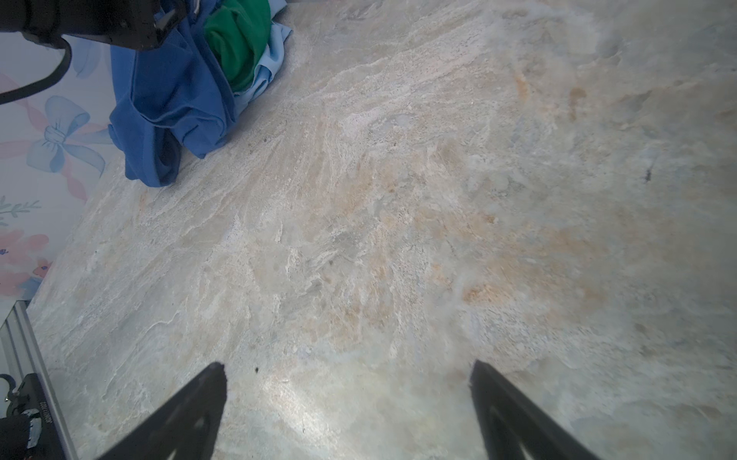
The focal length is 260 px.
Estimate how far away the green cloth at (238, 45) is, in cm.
33.4
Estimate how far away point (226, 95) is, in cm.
34.2
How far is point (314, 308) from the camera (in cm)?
26.5
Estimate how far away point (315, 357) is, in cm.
25.1
